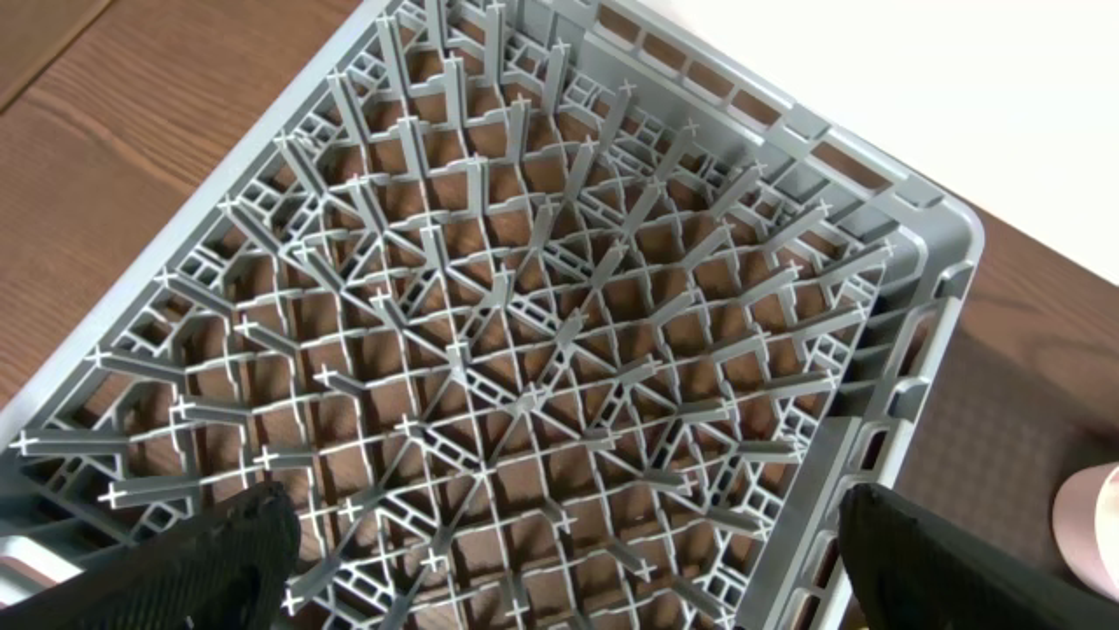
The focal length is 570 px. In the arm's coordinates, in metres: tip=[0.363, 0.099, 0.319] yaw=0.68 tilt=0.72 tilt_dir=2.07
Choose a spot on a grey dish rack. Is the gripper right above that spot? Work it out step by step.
Grey dish rack: pixel (542, 298)
Spot straight below the gripper: (489, 476)
Gap right in the image ~ 0.035 m
Gap up in the image ~ 0.131 m
Image right, in the arm's axes = (cos(yaw), sin(yaw)) = (cos(0.68), sin(0.68)) = (0.778, 0.629)
Image up, in the arm's axes = (-sin(yaw), cos(yaw)) = (-0.629, 0.778)
Move = gap right * image right + gap up * image up = 0.035 * (0.778, 0.629) + 0.131 * (-0.629, 0.778) = (-0.055, 0.124) m
Target = tip + move = (0.363, 0.099) + (-0.055, 0.124) = (0.308, 0.223) m
Length of the move = sqrt((-0.055)**2 + 0.124**2) = 0.136 m
Lined up (within 0.02 m)? 0.136 >= 0.02, so no
